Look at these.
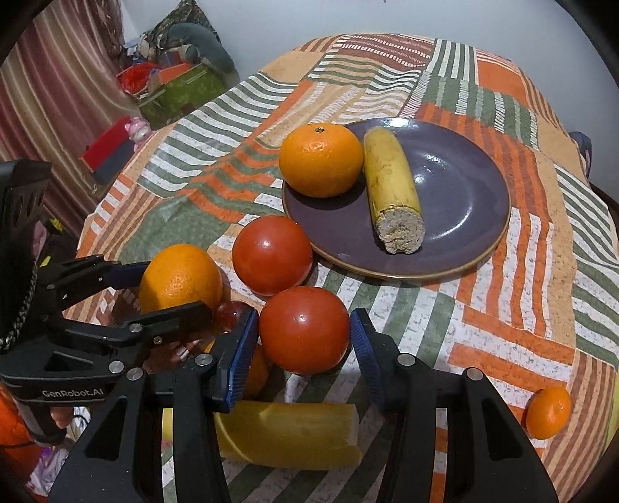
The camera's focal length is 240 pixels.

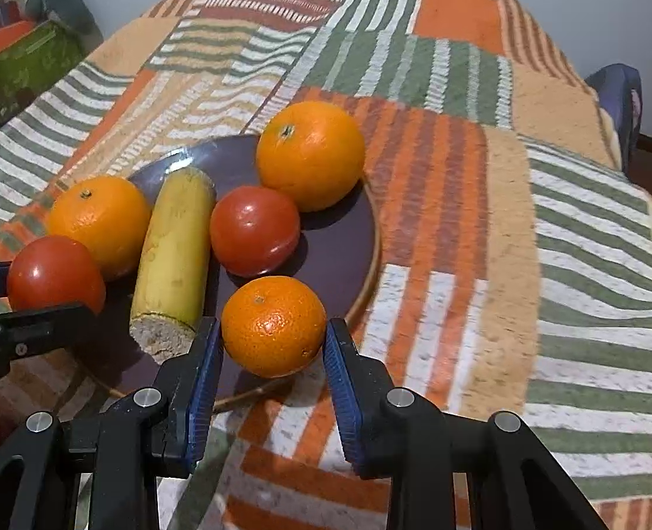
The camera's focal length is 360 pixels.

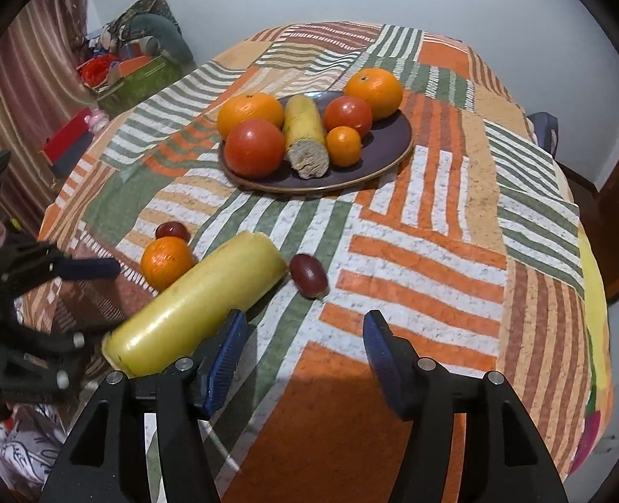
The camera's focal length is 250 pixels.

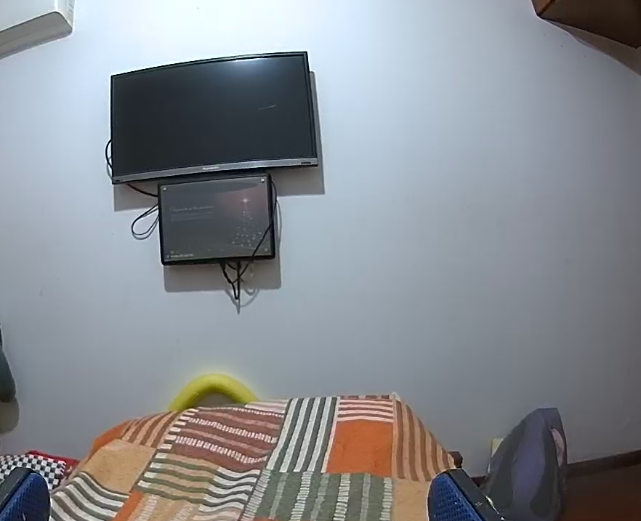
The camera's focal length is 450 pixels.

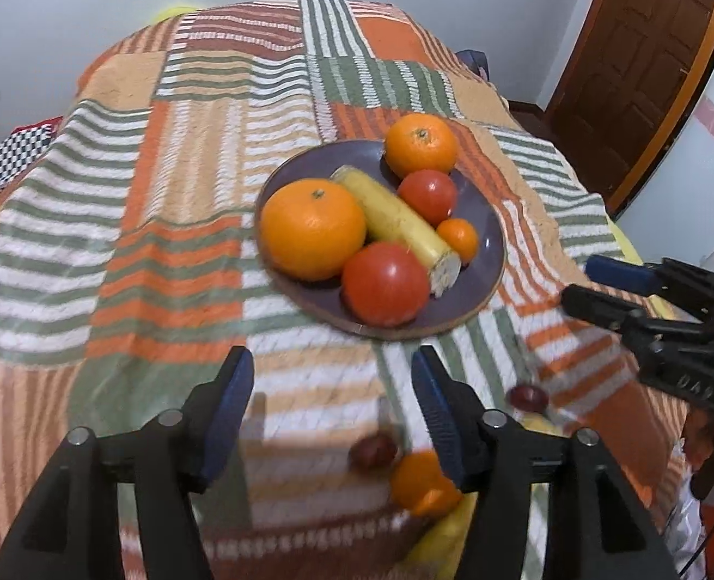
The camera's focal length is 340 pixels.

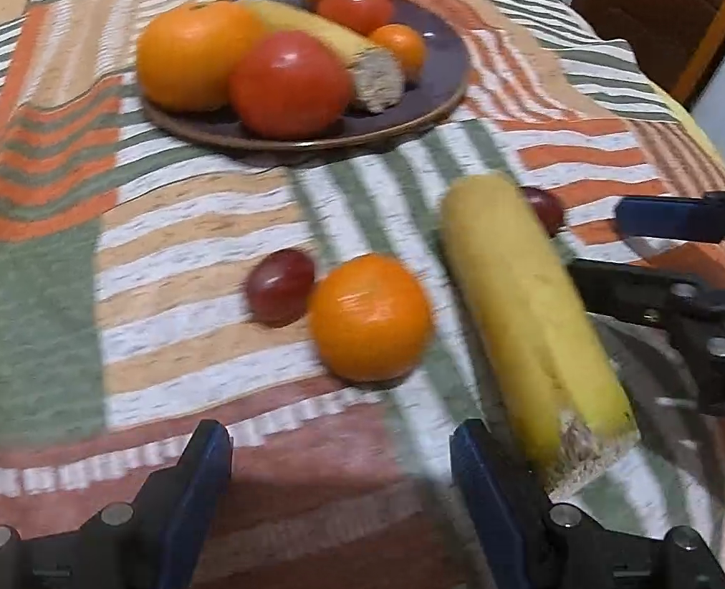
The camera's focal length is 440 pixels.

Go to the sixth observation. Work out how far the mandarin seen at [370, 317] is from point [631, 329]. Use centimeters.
Around 10.2 centimeters

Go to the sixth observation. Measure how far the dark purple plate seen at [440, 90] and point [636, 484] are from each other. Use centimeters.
Around 19.7 centimeters

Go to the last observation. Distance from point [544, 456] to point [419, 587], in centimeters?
Around 4.6 centimeters

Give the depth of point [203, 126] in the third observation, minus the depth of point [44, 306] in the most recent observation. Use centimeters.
15.0 centimeters

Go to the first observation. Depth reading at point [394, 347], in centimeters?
Around 8.3 centimeters

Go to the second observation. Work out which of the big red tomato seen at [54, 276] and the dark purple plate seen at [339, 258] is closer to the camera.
The big red tomato

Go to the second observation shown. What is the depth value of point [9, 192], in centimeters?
Around 25.4 centimeters

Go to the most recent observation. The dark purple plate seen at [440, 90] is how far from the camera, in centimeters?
Around 21.0 centimeters

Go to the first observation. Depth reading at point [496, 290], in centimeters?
Around 11.8 centimeters

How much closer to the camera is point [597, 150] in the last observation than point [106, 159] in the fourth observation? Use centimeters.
130.9 centimeters

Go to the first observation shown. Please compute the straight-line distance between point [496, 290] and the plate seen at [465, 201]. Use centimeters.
Around 7.5 centimeters

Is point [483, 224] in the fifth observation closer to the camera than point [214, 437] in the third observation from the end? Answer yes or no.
Yes

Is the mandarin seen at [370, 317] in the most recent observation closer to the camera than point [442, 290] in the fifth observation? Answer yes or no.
Yes

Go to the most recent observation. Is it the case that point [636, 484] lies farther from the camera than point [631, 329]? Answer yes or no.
No

